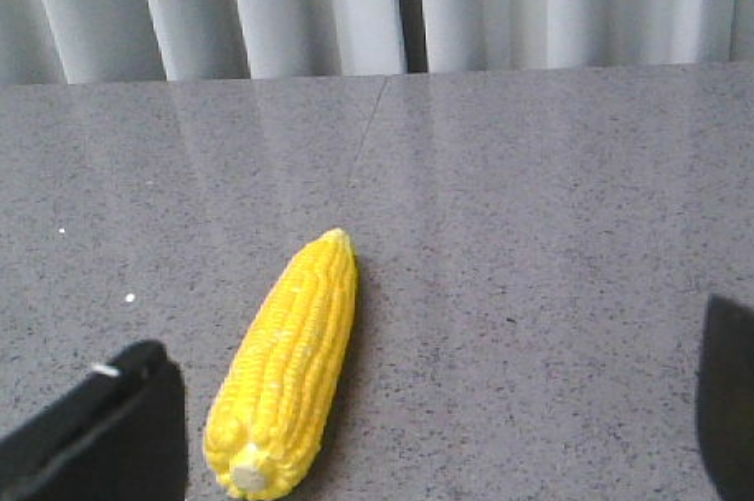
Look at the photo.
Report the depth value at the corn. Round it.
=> Roughly 0.34 meters
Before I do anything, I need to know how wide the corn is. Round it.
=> Roughly 0.05 meters
